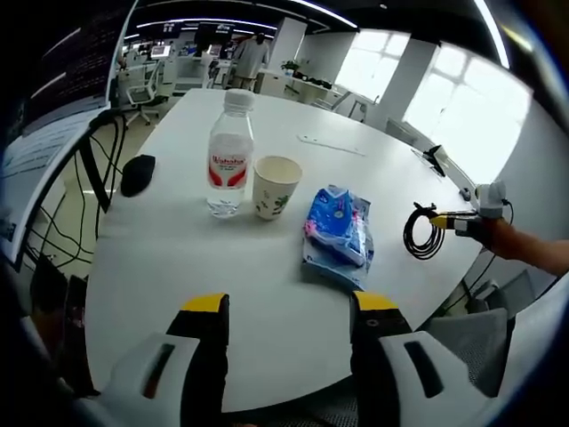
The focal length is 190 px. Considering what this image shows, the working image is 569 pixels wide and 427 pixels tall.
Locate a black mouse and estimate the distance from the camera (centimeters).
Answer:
(137, 174), 23.8 centimeters

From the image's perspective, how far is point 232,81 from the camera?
7.408ft

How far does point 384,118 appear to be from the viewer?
157.8 cm

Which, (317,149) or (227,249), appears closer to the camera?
(227,249)

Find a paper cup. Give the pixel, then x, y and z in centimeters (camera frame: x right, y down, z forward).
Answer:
(275, 186), at (-1.9, -3.4, 23.7)

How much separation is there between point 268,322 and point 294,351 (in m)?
0.048

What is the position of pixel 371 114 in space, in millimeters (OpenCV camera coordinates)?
(758, -922, 1469)

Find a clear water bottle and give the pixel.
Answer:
(229, 153)

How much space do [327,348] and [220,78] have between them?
352.7 cm

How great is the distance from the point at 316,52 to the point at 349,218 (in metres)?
6.356

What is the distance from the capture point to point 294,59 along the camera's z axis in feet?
13.346

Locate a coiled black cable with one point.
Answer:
(421, 233)

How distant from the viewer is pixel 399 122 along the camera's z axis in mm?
2510

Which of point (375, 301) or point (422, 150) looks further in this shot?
point (422, 150)

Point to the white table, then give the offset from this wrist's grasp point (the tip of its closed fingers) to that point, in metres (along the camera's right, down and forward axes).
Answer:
(178, 258), offset (-0.141, 0.008, 0.081)

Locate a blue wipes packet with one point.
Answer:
(338, 233)

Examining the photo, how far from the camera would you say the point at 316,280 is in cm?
24.7

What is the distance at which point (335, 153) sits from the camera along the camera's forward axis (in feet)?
1.889

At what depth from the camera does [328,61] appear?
3.899 meters

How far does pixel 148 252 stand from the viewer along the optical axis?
0.193 meters

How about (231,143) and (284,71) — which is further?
(284,71)

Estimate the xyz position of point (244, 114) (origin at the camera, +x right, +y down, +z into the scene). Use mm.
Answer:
(-49, -104, 175)

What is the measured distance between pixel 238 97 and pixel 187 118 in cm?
45.6
